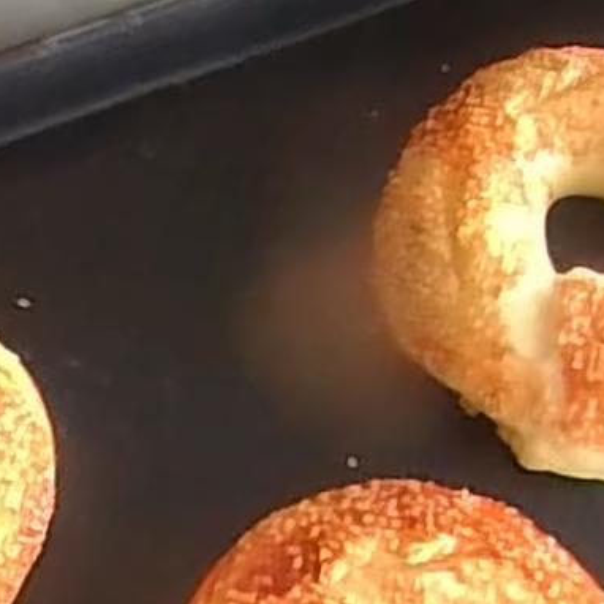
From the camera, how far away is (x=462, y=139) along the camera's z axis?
312mm

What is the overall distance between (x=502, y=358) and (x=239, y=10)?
146mm

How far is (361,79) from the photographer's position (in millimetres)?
397

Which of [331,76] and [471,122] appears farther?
[331,76]

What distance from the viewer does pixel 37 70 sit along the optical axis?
1.173 feet

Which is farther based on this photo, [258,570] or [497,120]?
[497,120]

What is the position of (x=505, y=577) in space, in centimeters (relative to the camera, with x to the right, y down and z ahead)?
(4.5, 6.1, 26.5)

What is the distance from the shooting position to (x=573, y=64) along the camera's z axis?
0.325 meters

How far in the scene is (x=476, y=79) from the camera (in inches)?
12.96

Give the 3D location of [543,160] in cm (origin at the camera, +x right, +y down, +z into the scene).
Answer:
(6.5, -3.8, 31.6)

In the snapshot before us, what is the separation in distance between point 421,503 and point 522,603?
32 mm

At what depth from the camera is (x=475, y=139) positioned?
1.019ft

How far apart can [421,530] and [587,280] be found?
75mm

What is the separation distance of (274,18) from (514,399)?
15.4 cm

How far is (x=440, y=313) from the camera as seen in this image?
29.8cm

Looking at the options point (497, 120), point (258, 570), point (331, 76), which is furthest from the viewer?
point (331, 76)

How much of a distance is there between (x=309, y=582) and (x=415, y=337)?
0.237 ft

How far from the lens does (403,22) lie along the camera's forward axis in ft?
1.246

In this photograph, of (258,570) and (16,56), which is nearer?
(258,570)

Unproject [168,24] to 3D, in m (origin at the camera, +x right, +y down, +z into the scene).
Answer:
(-0.041, -0.085, 0.357)

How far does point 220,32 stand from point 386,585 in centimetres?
18.5

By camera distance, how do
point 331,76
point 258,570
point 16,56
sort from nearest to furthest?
point 258,570, point 16,56, point 331,76

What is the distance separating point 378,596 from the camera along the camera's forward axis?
0.862 ft
